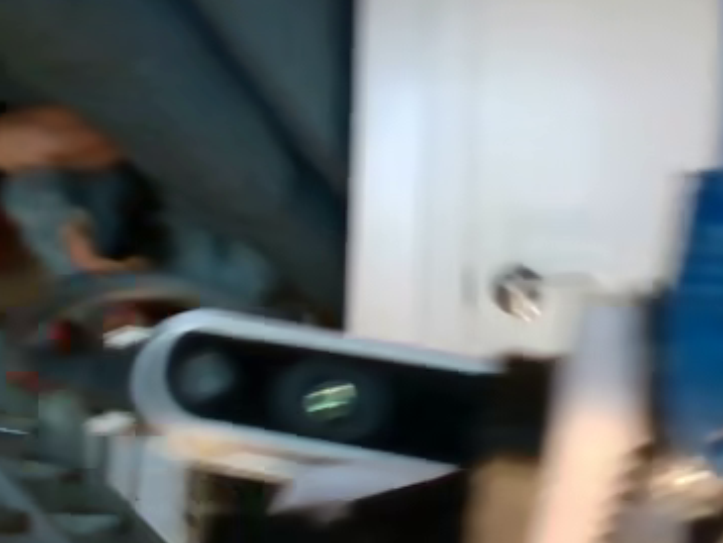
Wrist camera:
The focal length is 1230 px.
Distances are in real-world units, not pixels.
Prompt: How long would a straight line from the spot at 273,67 to the spot at 518,212 be?
Response: ~0.5 meters

Prompt: How long would a straight line from the spot at 625,55 to the spot at 358,146 be?
Response: ~0.4 meters

Prompt: How long would a straight line from the spot at 562,245 to the spot at 419,43 be?
Response: ~0.4 meters

Prompt: What's farther from the viewpoint: the spot at 562,245 or the spot at 273,67?
Response: the spot at 562,245

Prompt: distance camera the spot at 419,43
Response: ~1.9 meters

